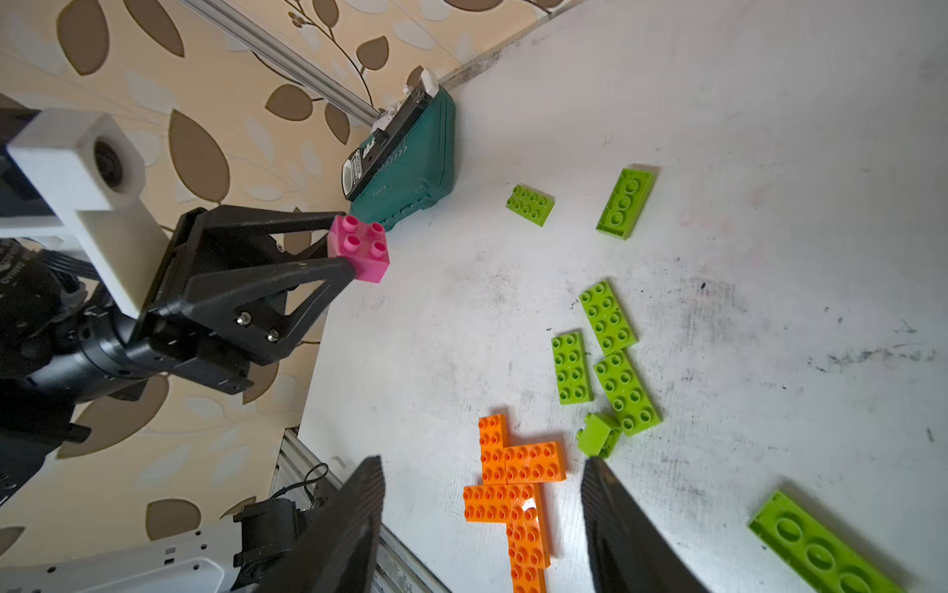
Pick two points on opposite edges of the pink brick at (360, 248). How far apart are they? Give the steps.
Actual size ≈ 4.0 cm
Endpoints: (328, 239), (388, 257)
Apparent size = √((388 − 328)² + (257 − 239)²) = 63 px
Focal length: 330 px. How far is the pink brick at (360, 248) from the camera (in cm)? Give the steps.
Depth = focal length × actual size ÷ apparent size = 330 × 4.0 ÷ 63 = 21.0 cm
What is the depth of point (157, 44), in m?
0.588
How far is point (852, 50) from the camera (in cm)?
25.1
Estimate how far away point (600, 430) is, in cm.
28.1
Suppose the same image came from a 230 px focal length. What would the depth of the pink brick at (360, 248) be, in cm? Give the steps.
Depth = focal length × actual size ÷ apparent size = 230 × 4.0 ÷ 63 = 14.6 cm
